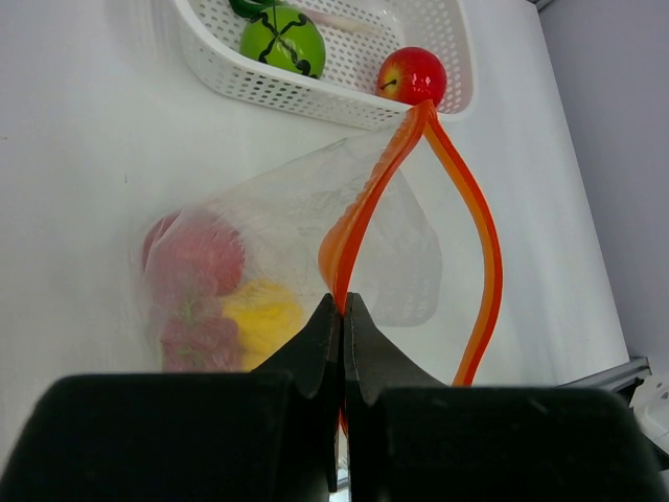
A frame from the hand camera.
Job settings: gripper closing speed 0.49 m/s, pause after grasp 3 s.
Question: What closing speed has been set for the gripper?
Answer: 0.49 m/s

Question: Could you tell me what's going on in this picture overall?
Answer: A dark two-fingered gripper is holding the orange edge of a clear plastic bag above a white surface. The bag is partly open and has red and yellow items inside. Behind it is a white perforated basket with a red apple-like item and a green ball-like item with dark markings.

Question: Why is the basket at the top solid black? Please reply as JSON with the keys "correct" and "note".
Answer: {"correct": false, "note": "The basket at the top is white with small holes, not solid black."}

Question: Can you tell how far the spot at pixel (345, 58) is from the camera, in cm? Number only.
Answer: 50.4

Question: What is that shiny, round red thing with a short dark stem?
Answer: It looks like a red apple, possibly a toy one.

